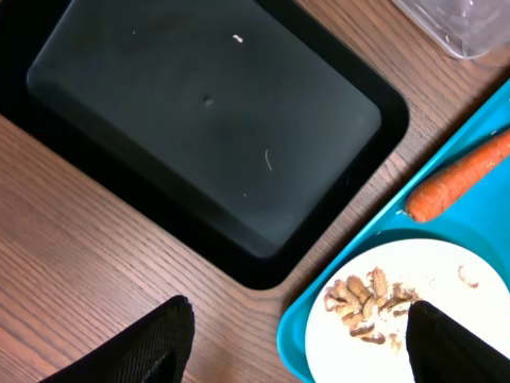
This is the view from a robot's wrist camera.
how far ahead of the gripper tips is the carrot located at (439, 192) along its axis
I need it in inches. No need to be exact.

Around 7 inches

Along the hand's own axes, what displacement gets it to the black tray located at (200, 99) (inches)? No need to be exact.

Left: 3 inches / up: 1 inch / forward: 8 inches

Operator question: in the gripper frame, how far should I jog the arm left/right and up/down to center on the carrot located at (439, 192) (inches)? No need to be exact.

Right: 4 inches / down: 2 inches

